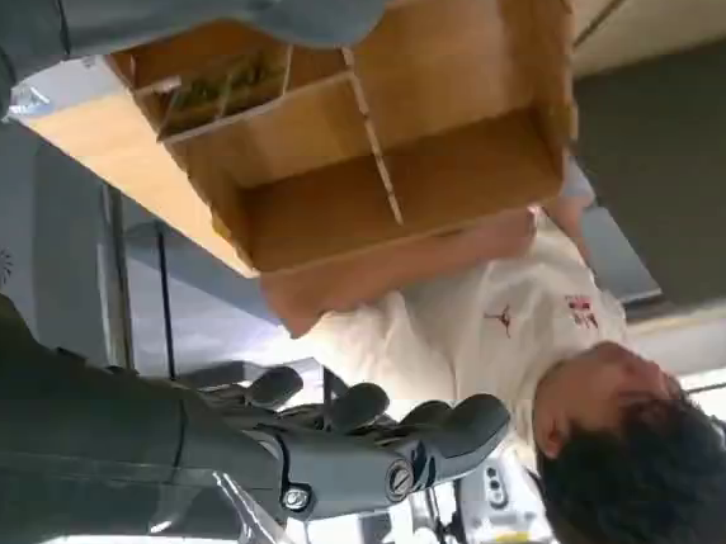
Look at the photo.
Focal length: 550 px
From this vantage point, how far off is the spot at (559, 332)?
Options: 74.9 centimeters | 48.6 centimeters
74.9 centimeters
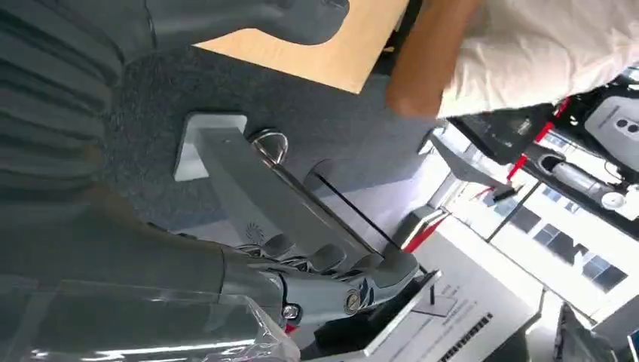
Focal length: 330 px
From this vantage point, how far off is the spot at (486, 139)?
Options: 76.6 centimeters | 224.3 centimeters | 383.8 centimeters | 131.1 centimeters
76.6 centimeters
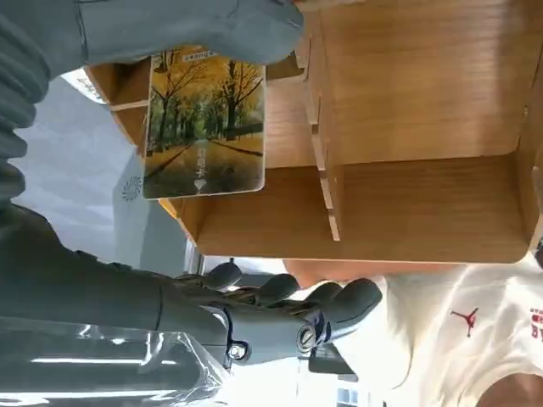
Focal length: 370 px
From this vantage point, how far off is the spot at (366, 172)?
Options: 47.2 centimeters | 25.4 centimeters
25.4 centimeters
